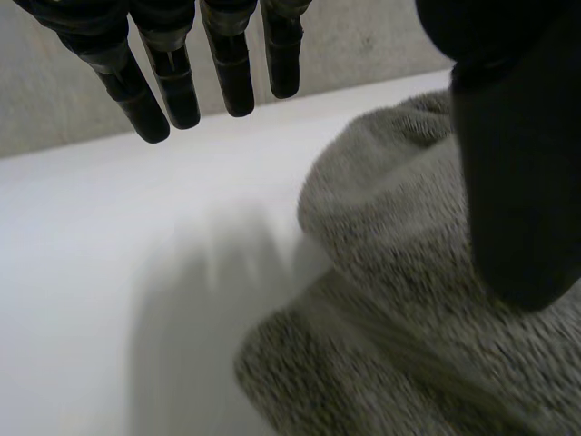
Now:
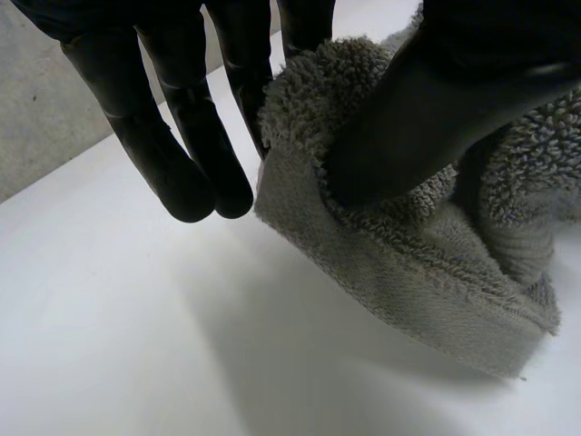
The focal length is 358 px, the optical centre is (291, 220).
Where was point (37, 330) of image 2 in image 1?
[10, 282]
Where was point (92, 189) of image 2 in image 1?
[135, 165]
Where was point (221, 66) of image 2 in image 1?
[305, 96]
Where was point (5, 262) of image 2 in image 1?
[25, 202]
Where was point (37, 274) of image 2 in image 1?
[43, 226]
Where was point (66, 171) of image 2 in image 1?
[123, 140]
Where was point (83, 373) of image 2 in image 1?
[23, 350]
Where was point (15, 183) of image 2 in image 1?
[76, 134]
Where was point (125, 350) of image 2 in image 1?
[76, 342]
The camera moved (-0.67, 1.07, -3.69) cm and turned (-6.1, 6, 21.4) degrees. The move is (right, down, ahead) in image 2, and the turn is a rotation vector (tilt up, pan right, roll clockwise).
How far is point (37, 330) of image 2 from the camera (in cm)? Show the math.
Same point in image 1: (10, 282)
Lens distortion: small
Without the rotation = (10, 282) rotated by (6.1, -6, -21.4) degrees = (-7, 358)
Shift in x = -7 - 37 = -44 px
Pixels from centre = -7 - 291 = -298 px
Depth = (focal length * move right - pixels from centre * move ahead) / shift = (358 * (-0.67) - (-298) * (-3.69)) / (-44) = (-239.86 - 1099.62) / (-44) = -1339.48 / (-44) = 30.4 cm
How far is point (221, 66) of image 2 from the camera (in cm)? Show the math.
Same point in image 1: (305, 96)
Lens distortion: small
Without the rotation = (305, 96) rotated by (6.1, -6, -21.4) degrees = (212, 62)
Shift in x = 212 - 221 = -9 px, too small to triangulate
Depth ~ 65.8 cm
